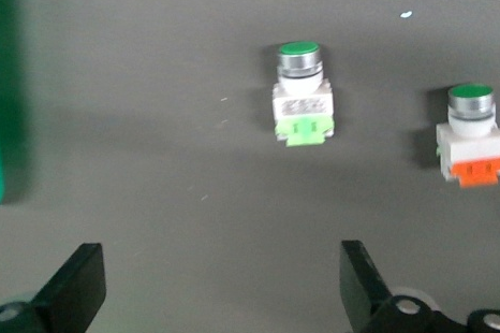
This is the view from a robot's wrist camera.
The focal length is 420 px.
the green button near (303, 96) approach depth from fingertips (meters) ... 0.10
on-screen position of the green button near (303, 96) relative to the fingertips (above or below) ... above
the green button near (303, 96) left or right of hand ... right
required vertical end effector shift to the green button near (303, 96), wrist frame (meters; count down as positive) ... -0.06
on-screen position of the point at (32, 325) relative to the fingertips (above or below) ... below
